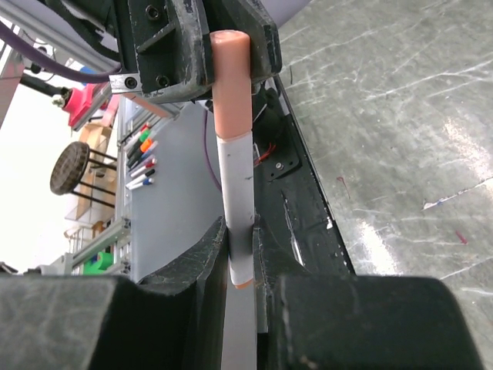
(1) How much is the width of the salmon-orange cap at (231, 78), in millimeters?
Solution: 11 millimeters
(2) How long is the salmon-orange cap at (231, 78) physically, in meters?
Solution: Maybe 0.035 meters.
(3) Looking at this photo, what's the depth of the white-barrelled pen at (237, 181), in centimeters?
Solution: 11.9 centimeters, roughly.
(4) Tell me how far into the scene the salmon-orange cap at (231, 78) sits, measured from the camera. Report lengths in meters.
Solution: Depth: 0.090 meters.
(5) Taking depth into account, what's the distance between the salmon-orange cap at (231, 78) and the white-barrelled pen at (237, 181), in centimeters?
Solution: I'd say 4.2 centimeters.
